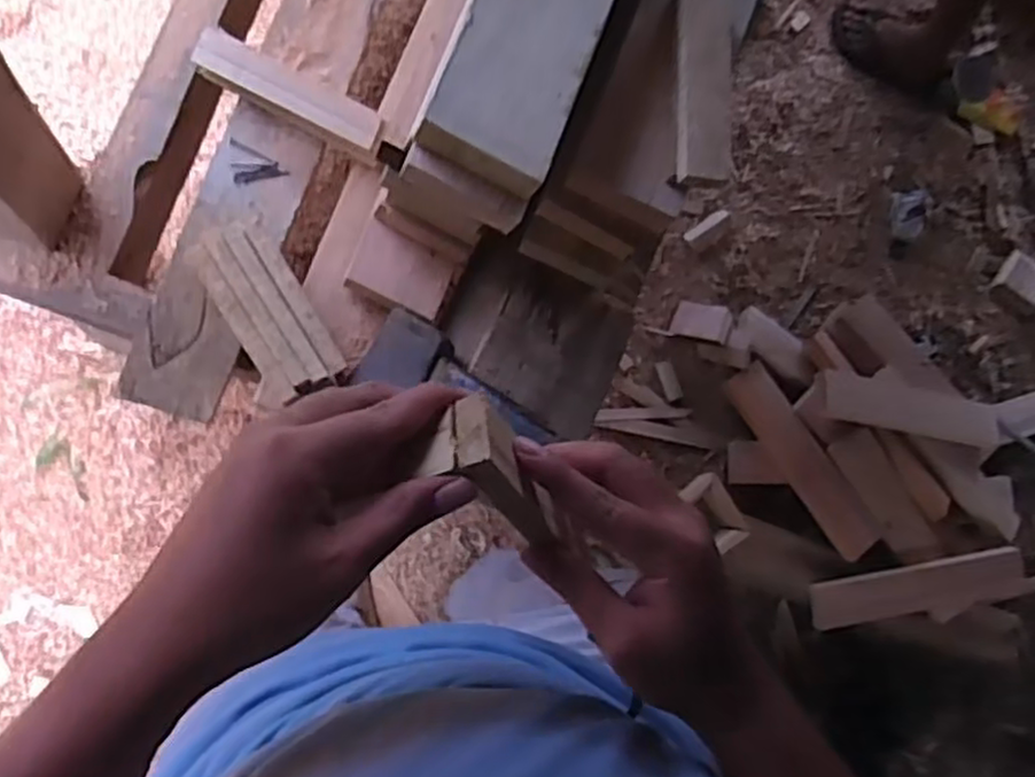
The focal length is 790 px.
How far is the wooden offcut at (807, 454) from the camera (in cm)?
146.1
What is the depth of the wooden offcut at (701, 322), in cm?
148.2
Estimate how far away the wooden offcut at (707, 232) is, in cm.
151.9
